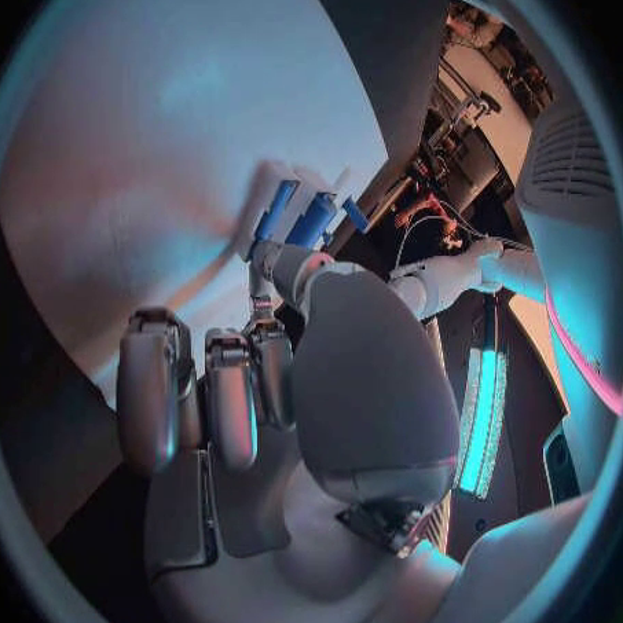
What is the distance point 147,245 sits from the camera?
58mm

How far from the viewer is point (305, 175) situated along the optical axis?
0.372 ft

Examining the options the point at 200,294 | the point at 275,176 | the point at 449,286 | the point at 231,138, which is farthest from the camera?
the point at 449,286

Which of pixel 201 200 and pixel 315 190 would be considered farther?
pixel 315 190

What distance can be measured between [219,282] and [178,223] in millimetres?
71

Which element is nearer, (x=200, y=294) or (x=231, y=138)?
(x=231, y=138)

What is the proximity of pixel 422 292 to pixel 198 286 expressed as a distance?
41.7 cm

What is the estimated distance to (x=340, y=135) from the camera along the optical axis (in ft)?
0.376

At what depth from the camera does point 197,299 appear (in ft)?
0.396

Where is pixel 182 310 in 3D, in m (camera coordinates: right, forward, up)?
(-0.092, 0.112, 0.001)

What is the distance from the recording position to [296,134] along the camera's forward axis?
84 millimetres

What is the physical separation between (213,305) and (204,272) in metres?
0.049

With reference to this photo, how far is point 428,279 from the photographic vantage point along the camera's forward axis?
37.6 centimetres

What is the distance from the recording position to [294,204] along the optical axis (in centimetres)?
11.4

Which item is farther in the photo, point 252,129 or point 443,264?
point 443,264

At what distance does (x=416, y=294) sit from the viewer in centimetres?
36.1

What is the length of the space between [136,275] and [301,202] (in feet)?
0.336

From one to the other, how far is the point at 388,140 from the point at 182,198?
263mm

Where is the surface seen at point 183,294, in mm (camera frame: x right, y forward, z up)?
(-84, 103, 9)

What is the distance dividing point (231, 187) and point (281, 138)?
0.033 metres

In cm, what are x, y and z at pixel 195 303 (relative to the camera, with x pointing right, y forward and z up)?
(-8.7, 12.3, 0.5)

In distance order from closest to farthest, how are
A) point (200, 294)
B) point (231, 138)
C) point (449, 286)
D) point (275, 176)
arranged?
point (231, 138)
point (275, 176)
point (200, 294)
point (449, 286)

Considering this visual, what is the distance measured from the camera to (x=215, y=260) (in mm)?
110
